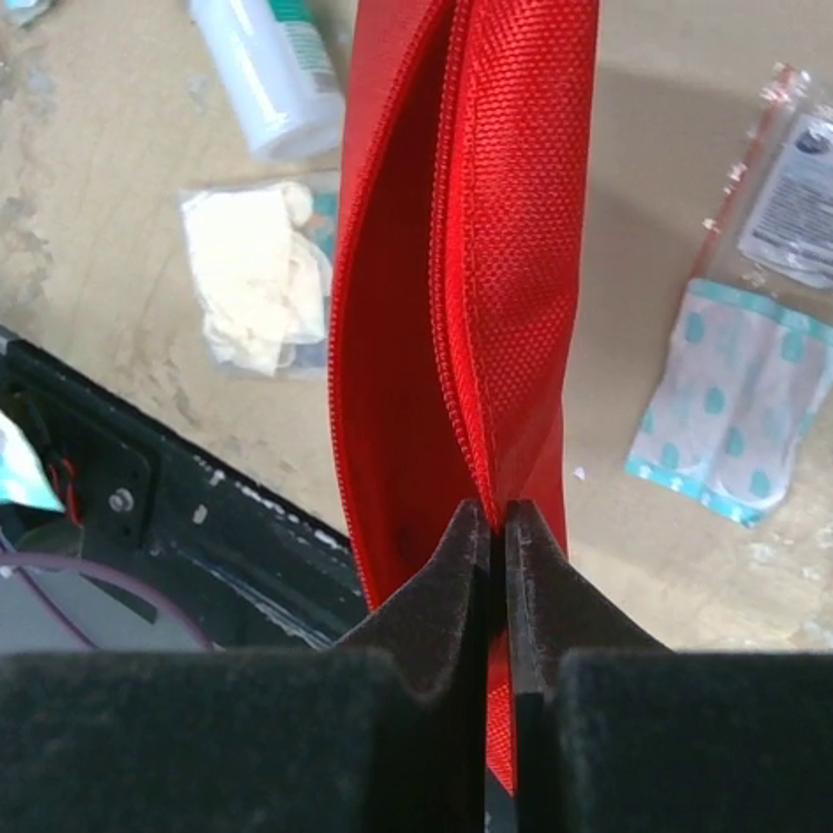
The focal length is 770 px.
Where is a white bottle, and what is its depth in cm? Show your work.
Pixel: (261, 36)
Opposite edges: (228, 89), (325, 47)
Size in the image = sqrt((325 - 228)^2 + (89 - 47)^2) = 106 px
Actual size ≈ 4.2 cm
Depth = focal length * actual size / size in the image = 770 * 4.2 / 106 = 30.5 cm
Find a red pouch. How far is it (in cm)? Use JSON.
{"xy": [469, 80], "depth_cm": 11.4}
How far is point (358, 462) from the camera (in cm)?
16.1
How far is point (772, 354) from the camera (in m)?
0.28
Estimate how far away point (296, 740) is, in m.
0.03
